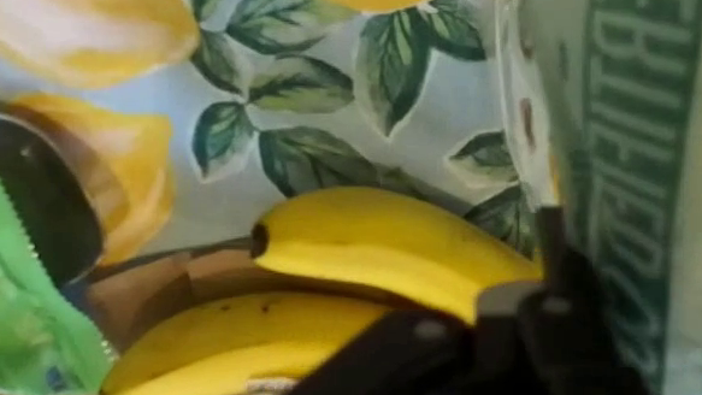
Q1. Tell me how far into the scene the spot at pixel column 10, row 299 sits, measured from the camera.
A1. 314 millimetres.

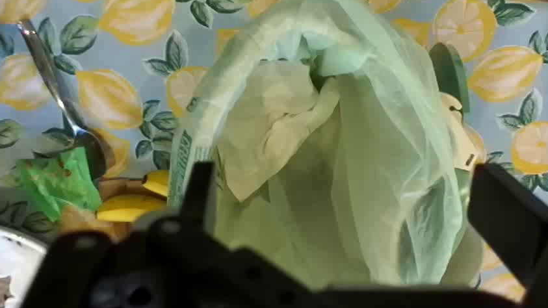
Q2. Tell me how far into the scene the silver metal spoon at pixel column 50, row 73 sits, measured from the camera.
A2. 553 millimetres.

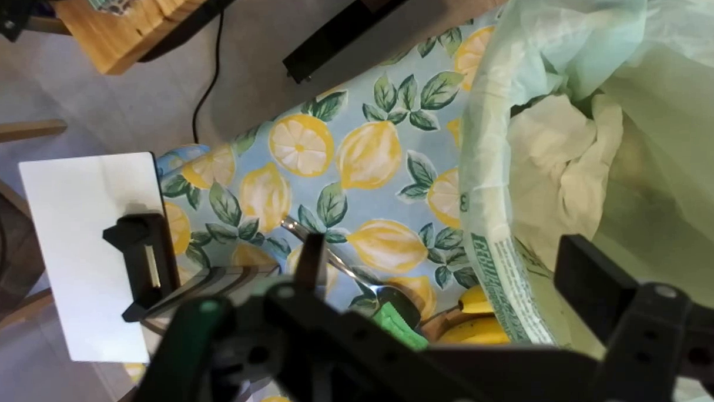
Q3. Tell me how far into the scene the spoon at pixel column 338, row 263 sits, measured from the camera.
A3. 530 millimetres.

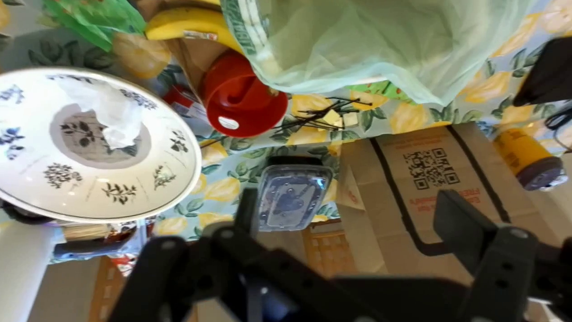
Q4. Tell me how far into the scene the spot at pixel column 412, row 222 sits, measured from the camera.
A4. 561 millimetres.

